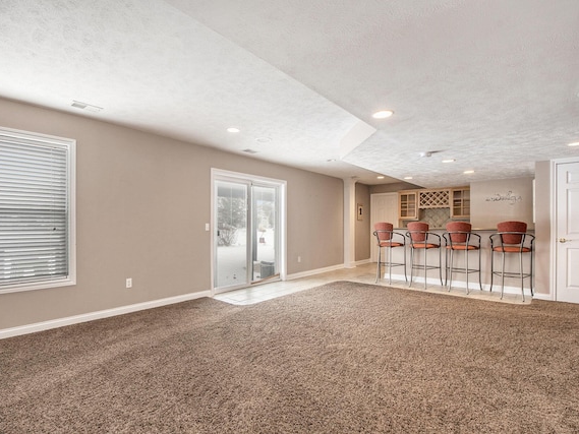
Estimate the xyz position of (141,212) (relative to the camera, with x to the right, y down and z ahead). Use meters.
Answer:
(-2.02, -0.06, 4.31)

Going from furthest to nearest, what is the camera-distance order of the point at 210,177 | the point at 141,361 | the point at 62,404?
the point at 210,177 → the point at 141,361 → the point at 62,404

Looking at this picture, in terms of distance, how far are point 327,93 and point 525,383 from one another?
2589mm

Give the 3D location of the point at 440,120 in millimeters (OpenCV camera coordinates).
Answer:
(1500, -966, 3249)

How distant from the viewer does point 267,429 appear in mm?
1794

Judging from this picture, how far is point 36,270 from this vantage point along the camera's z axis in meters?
3.44

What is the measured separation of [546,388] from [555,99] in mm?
2219

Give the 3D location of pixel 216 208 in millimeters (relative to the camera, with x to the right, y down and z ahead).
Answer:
(-1260, -139, 5432)

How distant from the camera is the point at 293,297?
5.06 meters

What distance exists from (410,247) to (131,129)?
17.2 ft

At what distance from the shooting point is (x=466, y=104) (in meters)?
2.81

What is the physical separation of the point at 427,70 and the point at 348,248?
6.71m

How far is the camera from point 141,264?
4315 mm

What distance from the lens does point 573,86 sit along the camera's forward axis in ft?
7.98

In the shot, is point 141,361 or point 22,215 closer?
point 141,361

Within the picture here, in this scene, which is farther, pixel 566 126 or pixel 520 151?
pixel 520 151

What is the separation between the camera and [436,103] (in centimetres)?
279

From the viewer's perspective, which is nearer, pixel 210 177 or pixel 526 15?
pixel 526 15

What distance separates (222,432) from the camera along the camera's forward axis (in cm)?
177

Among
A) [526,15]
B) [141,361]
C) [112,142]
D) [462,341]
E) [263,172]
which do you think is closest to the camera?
[526,15]

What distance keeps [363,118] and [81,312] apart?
3.89 metres

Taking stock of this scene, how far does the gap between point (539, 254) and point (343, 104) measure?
14.7 ft

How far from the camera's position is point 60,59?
2.44 metres
